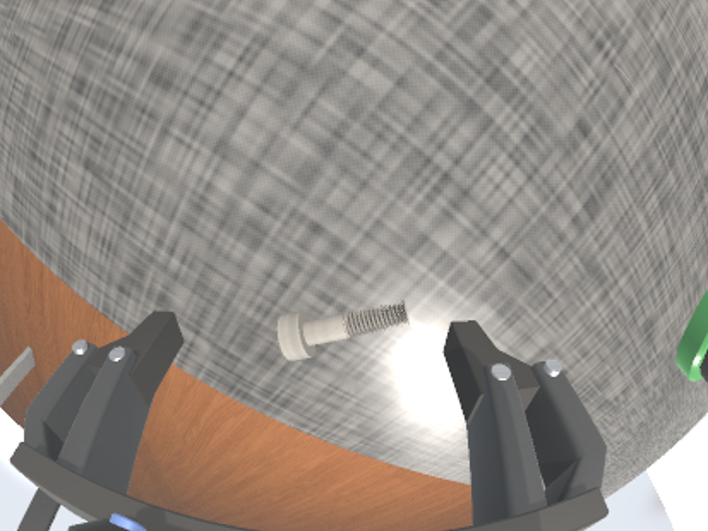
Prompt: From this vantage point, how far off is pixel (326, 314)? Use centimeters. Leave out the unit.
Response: 10.1

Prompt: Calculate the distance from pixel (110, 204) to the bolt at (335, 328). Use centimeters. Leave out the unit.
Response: 8.9

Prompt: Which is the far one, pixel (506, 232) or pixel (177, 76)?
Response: pixel (506, 232)

